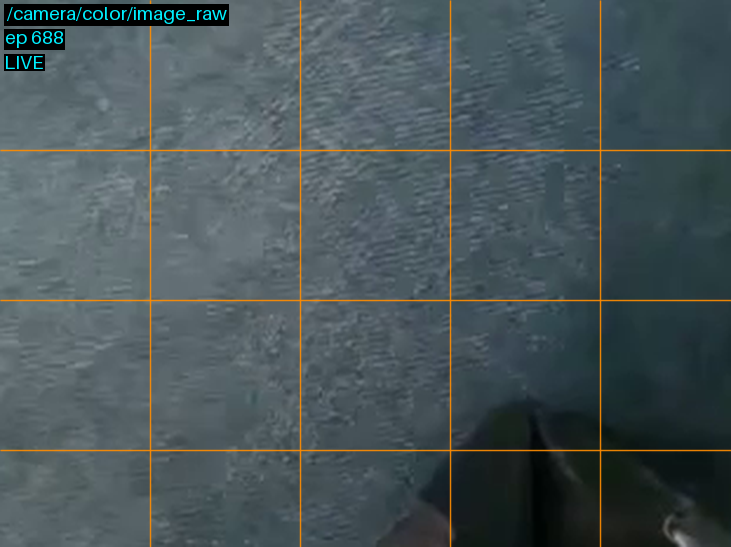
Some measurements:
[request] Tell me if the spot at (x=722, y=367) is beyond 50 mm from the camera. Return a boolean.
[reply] true
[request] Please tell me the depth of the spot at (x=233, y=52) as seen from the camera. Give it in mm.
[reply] approximately 115 mm
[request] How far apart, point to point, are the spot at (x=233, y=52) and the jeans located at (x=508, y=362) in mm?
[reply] approximately 60 mm
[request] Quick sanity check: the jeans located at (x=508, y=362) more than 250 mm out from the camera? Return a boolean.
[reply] false
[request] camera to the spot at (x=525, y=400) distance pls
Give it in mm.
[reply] approximately 102 mm
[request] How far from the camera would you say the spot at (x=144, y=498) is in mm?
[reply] approximately 114 mm
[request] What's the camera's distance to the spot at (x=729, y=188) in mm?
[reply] approximately 98 mm
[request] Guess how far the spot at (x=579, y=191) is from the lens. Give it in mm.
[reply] approximately 102 mm
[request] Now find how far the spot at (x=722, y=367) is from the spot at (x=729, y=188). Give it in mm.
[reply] approximately 24 mm
